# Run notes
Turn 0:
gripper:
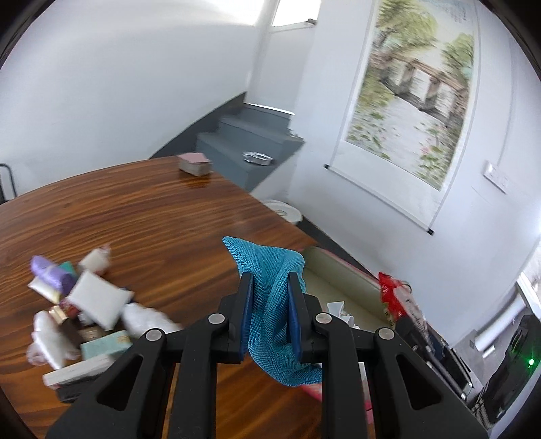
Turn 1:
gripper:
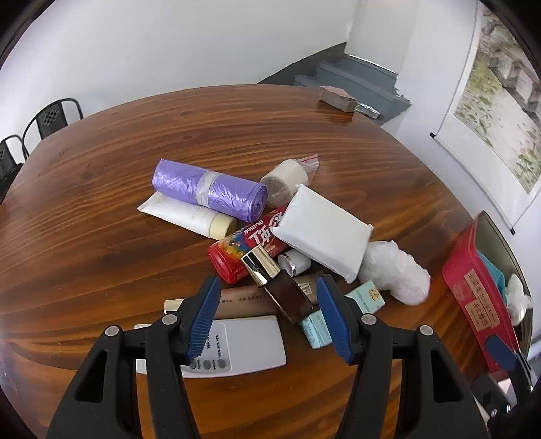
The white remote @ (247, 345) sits 12 centimeters from the camera.
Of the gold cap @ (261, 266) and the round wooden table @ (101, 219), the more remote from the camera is the round wooden table.
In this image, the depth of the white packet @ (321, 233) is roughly 15 centimeters.
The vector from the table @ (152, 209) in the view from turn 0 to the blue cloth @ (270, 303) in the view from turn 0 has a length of 40 centimeters.
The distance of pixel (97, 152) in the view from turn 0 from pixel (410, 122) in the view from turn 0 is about 219 centimeters.
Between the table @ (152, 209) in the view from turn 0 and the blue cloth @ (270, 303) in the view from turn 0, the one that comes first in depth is the blue cloth.
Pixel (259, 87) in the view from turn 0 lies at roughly 170 centimeters from the camera.
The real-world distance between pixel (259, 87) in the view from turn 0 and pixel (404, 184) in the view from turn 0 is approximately 159 centimeters.
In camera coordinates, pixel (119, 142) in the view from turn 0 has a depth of 131 centimeters.
